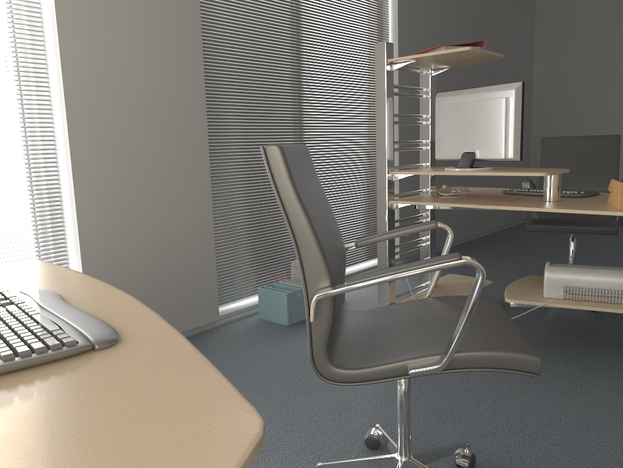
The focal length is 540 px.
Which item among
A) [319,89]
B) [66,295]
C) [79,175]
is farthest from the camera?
[319,89]

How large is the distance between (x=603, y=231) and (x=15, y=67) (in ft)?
10.4

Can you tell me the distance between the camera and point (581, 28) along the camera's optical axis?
6289 millimetres

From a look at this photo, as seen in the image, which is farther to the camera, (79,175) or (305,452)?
(79,175)

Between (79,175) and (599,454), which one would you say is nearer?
(599,454)

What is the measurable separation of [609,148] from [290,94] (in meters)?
2.11

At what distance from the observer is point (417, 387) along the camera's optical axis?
7.63 ft

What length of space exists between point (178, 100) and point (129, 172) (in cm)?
49

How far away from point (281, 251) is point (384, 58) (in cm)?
147

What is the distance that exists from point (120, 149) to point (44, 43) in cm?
58

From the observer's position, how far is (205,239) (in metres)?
3.11

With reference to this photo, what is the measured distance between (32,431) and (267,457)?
1.35 metres

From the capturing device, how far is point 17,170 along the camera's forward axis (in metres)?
2.50

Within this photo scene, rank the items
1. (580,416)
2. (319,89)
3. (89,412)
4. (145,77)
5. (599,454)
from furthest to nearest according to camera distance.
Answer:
1. (319,89)
2. (145,77)
3. (580,416)
4. (599,454)
5. (89,412)

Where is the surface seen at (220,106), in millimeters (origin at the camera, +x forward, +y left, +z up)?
(3207, 541, 754)

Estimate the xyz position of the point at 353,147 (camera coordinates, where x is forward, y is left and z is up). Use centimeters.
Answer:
(420, -32, 67)

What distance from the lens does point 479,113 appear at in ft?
8.93

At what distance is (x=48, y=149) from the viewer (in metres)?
2.47

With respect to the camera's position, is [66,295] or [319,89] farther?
[319,89]

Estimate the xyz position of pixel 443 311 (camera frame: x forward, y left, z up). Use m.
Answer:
(1.59, -0.39, -0.23)

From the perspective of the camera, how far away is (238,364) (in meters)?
2.63

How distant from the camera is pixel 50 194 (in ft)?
8.45

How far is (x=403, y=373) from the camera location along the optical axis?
4.30 feet
